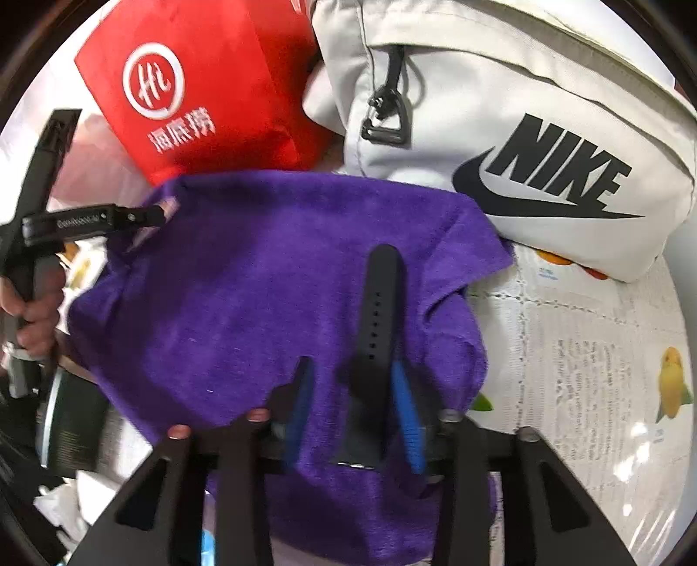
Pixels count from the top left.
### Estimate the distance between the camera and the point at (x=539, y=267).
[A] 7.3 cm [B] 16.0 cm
[B]

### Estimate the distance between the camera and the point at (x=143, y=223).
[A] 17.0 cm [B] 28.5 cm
[A]

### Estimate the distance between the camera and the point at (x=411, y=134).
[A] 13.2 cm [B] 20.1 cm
[A]

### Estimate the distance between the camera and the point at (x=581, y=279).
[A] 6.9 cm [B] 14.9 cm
[B]

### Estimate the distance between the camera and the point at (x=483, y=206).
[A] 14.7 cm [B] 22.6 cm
[A]

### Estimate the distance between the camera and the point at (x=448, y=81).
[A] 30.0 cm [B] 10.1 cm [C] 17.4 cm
[B]

